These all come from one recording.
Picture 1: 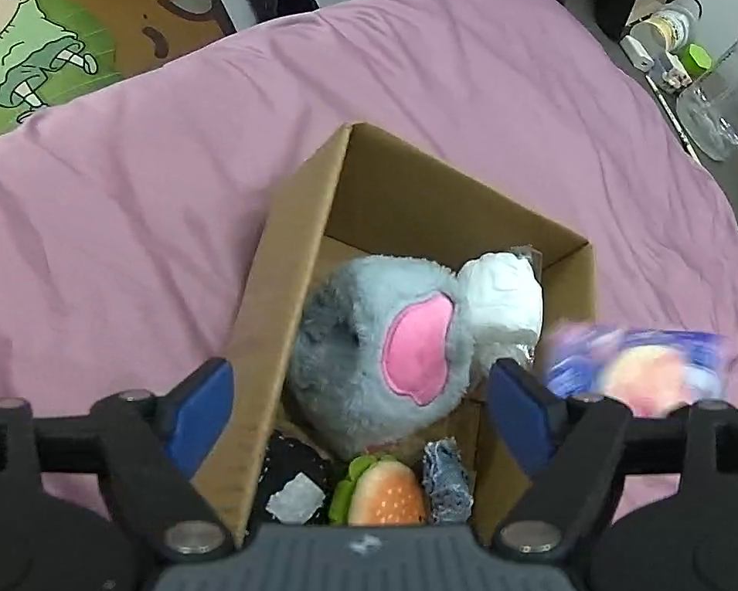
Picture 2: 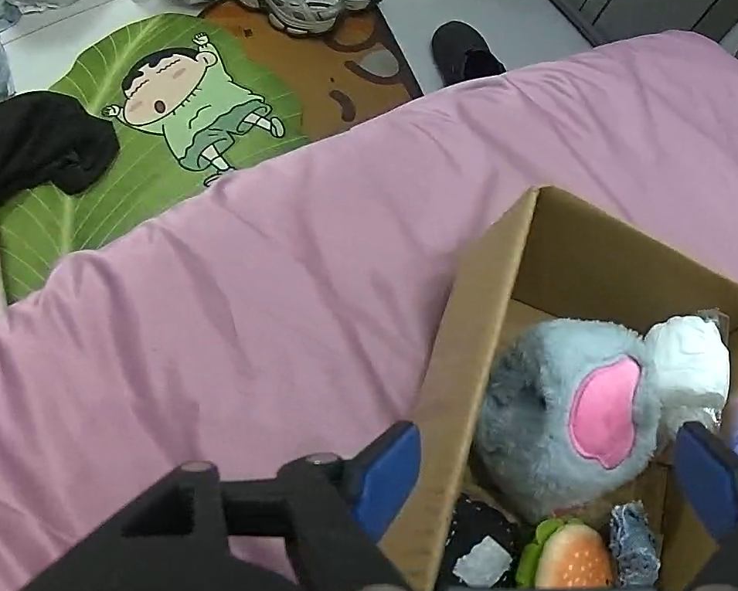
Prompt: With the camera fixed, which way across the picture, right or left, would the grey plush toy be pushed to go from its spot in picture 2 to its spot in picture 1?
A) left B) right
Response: A) left

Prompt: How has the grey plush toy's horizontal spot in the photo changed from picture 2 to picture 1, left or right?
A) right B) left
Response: B) left

